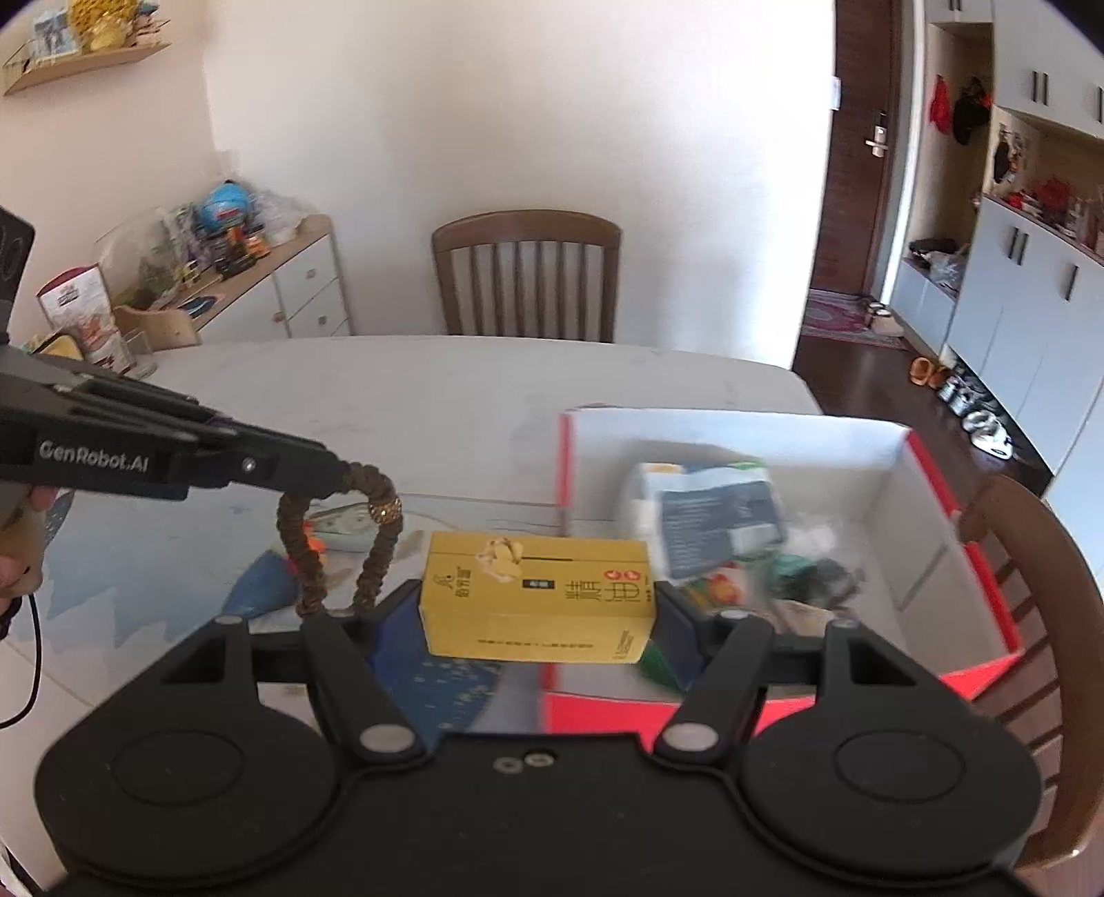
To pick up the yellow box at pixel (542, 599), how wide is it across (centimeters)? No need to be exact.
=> 3 centimeters
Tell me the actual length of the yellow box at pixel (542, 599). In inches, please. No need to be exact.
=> 2 inches
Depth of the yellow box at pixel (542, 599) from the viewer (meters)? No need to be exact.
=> 0.13 meters
